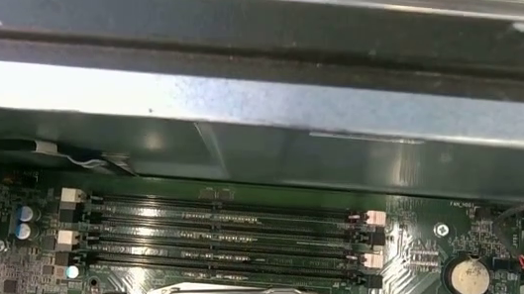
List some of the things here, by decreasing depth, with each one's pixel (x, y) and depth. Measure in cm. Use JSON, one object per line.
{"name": "silver screw", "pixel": [441, 230], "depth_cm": 20.4}
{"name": "cylindrical capacitor", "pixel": [26, 214], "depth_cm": 19.5}
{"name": "cylindrical capacitor", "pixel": [24, 231], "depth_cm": 19.4}

